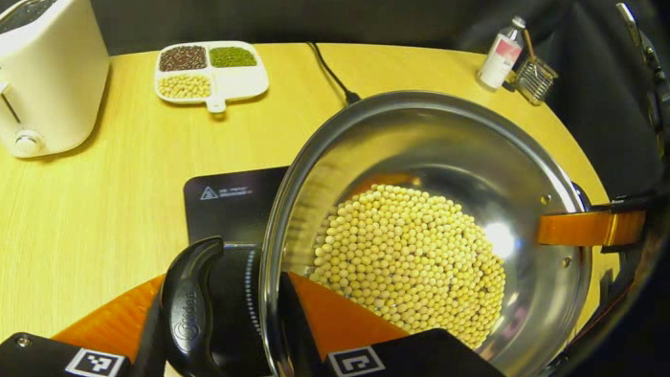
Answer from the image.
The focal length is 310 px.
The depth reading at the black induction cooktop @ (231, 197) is 220 millimeters.
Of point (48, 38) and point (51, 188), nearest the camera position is point (48, 38).
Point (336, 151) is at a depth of 178 millimeters.
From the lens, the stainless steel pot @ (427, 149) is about 234 millimeters away.
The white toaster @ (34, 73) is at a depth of 137 millimeters.
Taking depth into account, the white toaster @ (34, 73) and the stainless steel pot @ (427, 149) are 328 millimeters apart.
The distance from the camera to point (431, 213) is 242 millimeters.
